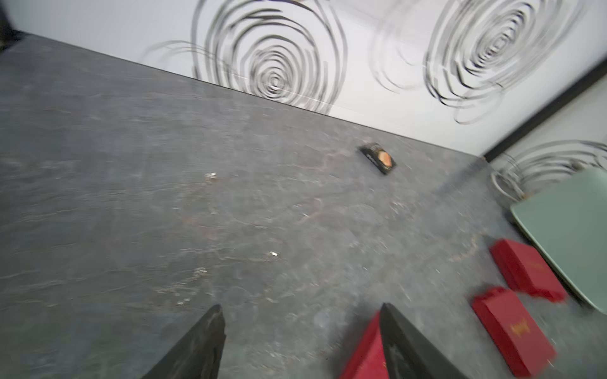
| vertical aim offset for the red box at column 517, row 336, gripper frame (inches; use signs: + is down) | +8 |
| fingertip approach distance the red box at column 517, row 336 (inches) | 4 |
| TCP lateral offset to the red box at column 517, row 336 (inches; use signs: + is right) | +12 |
